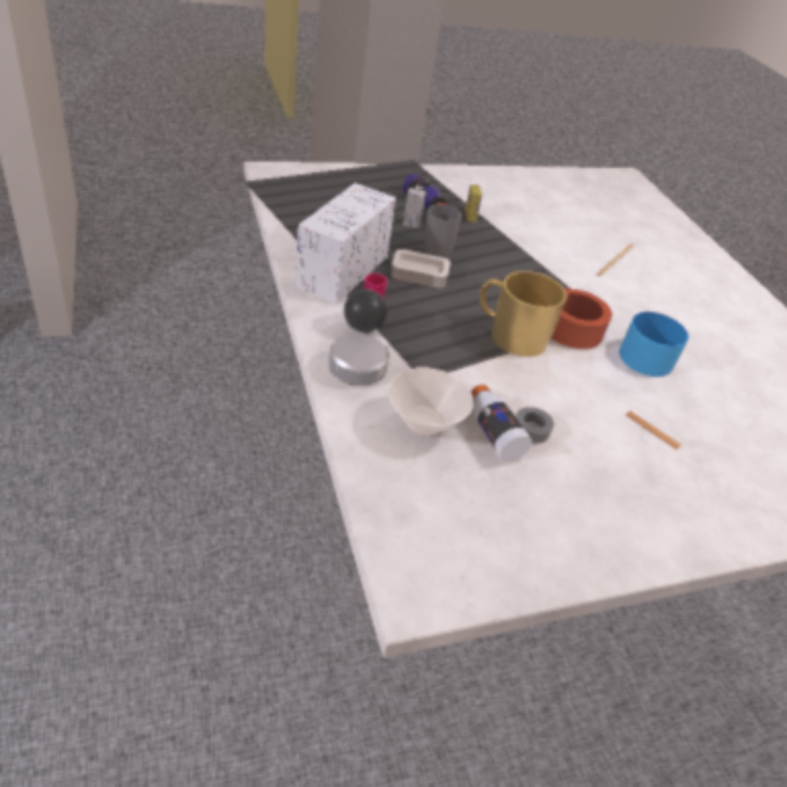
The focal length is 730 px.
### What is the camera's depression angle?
41 deg.

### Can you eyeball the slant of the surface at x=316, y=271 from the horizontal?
90 deg.

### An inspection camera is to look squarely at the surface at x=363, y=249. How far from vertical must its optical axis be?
90 deg.

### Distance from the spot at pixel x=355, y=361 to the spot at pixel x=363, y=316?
9.4 centimetres.

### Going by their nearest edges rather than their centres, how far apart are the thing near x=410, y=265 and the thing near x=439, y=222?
1.8 centimetres.

